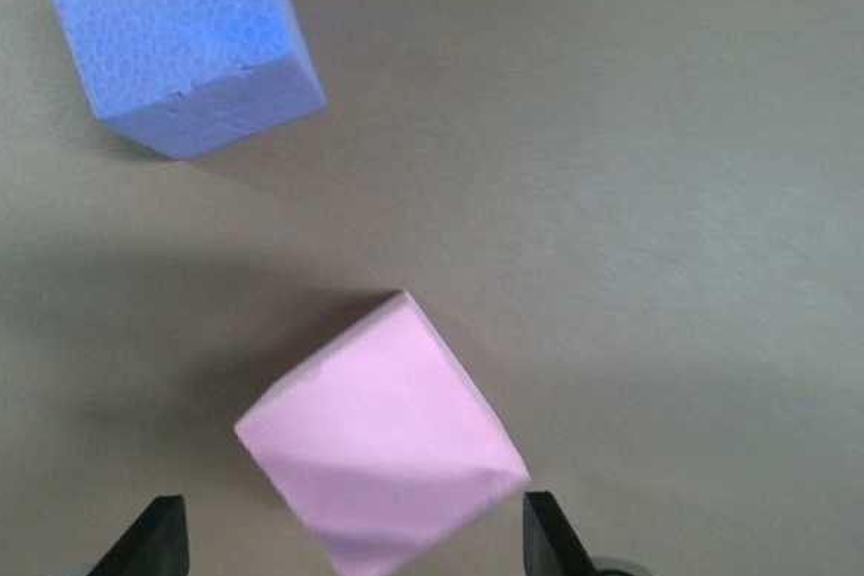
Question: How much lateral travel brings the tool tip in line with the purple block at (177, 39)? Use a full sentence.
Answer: In the left-right direction, the purple block at (177, 39) is displaced from the claw by 4.7 cm left.

